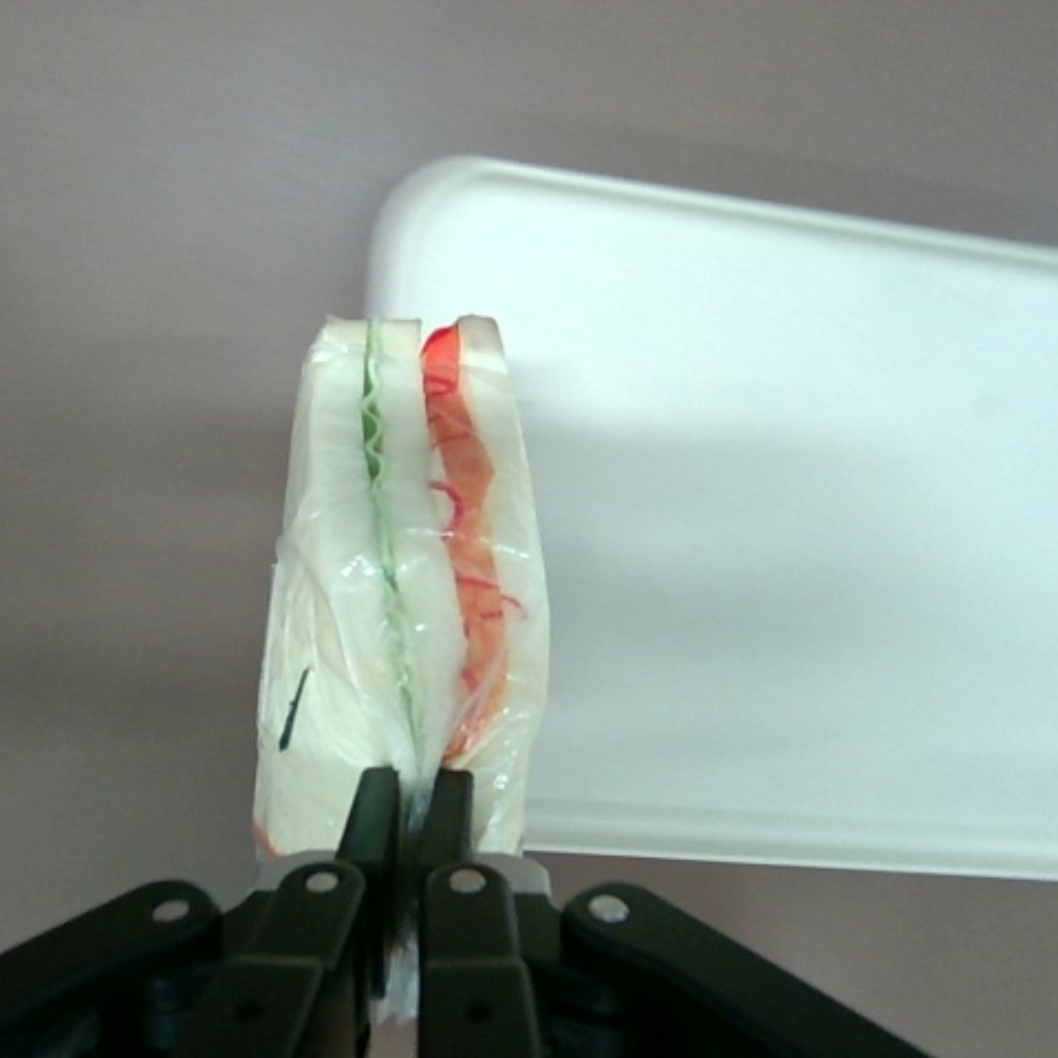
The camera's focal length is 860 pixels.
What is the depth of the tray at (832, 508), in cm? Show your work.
Actual size ~ 27.6 cm
Opposite edges: (756, 863), (794, 210)
Size in the image = sqrt((794 - 756)**2 + (863 - 210)**2) = 654 px
Distance = focal length * actual size / size in the image = 860 * 27.6 / 654 = 36.3 cm
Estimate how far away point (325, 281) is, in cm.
30.3
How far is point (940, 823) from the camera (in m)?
0.388
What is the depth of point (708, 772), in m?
0.370
